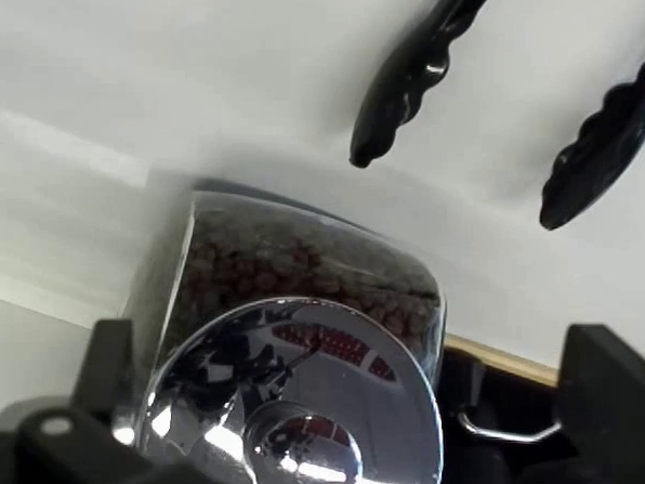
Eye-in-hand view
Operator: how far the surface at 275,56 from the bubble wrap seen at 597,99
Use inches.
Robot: bubble wrap not found
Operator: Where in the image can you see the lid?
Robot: 328,363
